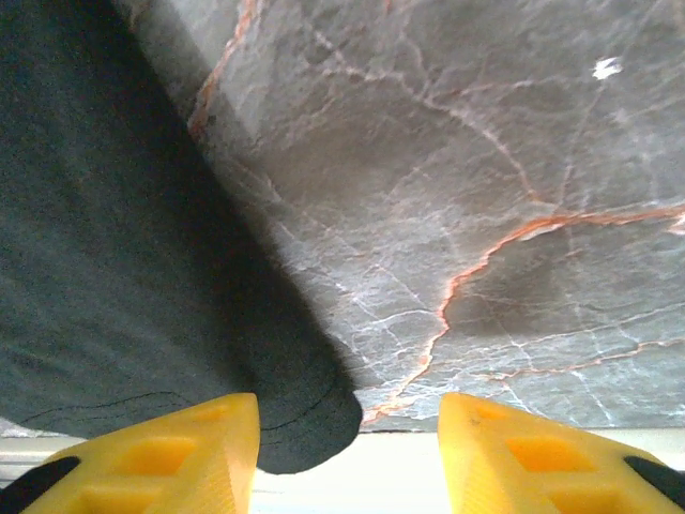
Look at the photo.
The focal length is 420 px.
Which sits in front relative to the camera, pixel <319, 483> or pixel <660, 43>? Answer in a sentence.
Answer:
It looks like pixel <660, 43> is nearer.
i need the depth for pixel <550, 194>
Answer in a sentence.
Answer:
Its depth is about 7.2 cm.
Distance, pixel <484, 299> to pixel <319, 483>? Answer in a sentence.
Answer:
The distance is about 14.0 cm.
